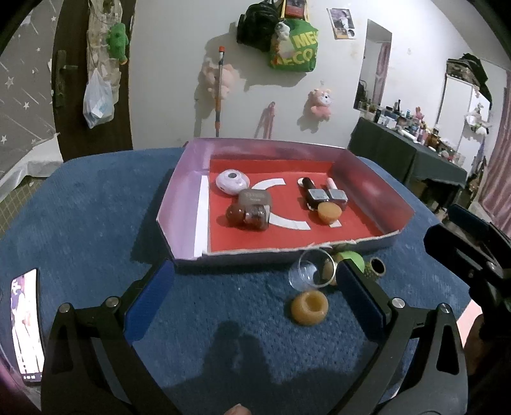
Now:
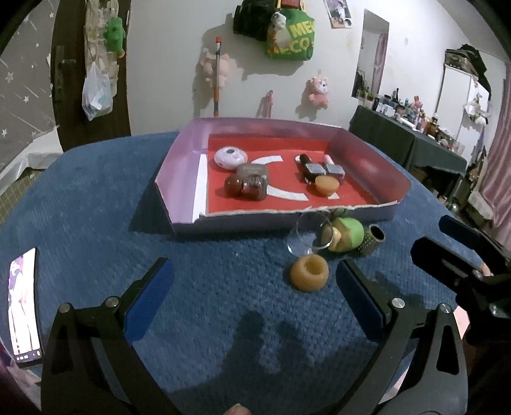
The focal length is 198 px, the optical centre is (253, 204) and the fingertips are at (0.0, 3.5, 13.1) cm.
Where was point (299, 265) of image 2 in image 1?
[300, 301]
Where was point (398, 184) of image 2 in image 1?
[400, 211]
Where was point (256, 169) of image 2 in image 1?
[259, 196]
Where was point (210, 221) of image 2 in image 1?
[213, 260]
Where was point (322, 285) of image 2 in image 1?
[322, 320]
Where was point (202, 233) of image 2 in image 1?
[204, 266]
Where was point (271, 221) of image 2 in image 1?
[273, 257]
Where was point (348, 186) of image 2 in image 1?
[351, 212]
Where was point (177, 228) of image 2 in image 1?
[179, 262]
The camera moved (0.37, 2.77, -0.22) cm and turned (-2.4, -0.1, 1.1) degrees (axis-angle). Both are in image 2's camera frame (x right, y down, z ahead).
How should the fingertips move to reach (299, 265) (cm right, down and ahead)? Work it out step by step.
In image 1: (300, 301)
Lens distortion: too large to triangulate
Estimated depth ~ 16.7 cm
Right of the camera ~ 4.1 cm
Down from the camera ~ 5.4 cm
Offset = (right, down, depth) - fingertips = (4.1, 5.4, 16.7) - (0.0, 3.5, 13.1) = (4.1, 1.9, 3.6) cm
Between the fingers? no
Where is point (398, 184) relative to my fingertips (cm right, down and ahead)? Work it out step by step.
In image 1: (400, 211)
Lens distortion: too large to triangulate
Estimated depth ~ 24.0 cm
Right of the camera ~ 21.9 cm
Down from the camera ~ -2.9 cm
Offset = (right, down, depth) - fingertips = (21.9, -2.9, 24.0) - (0.0, 3.5, 13.1) = (21.9, -6.4, 10.9) cm
Between the fingers? no
